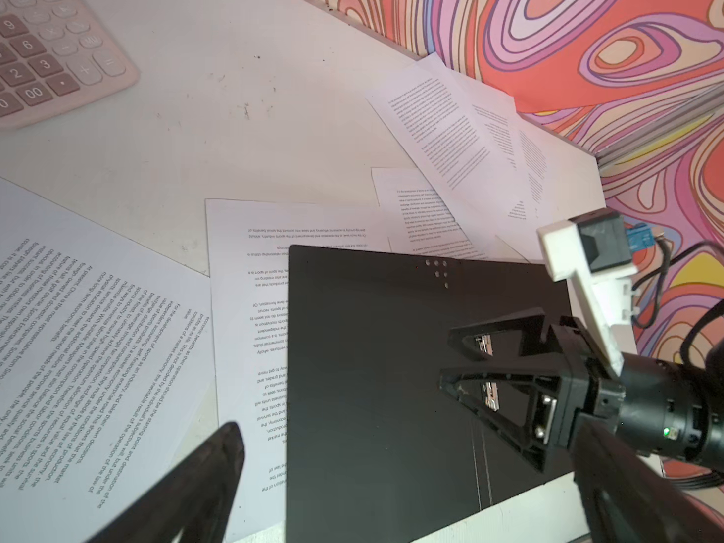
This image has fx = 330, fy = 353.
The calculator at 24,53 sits 43.1 cm from the gripper's fingertips.
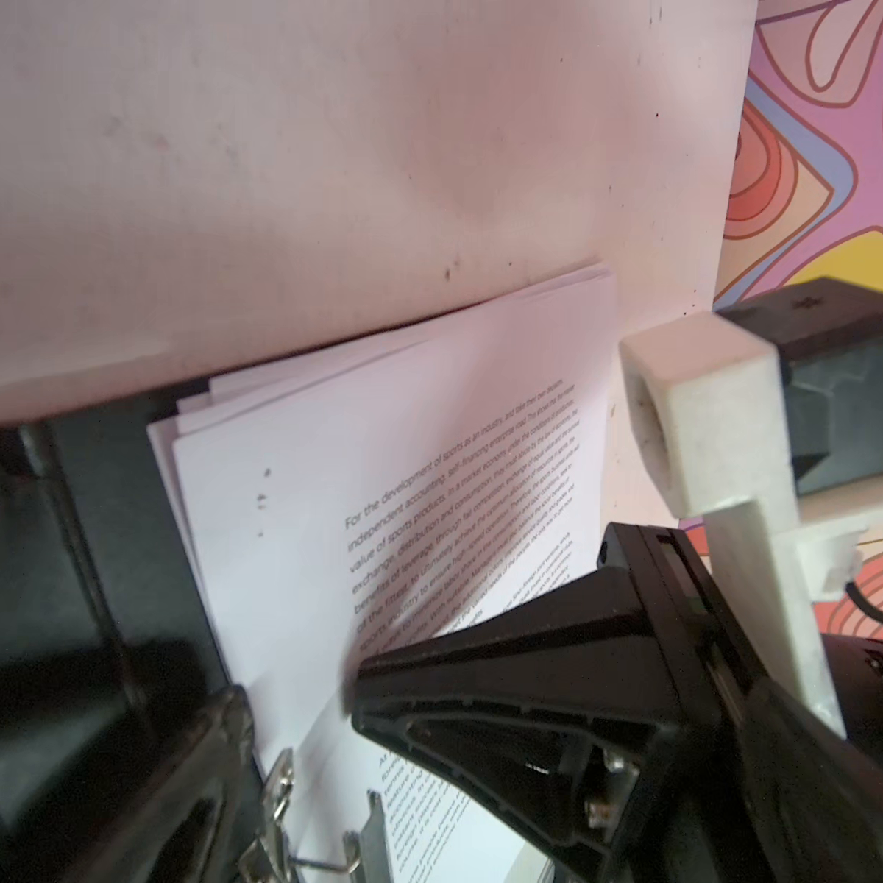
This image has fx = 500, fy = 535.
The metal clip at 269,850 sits 7.9 cm from the gripper's fingertips.
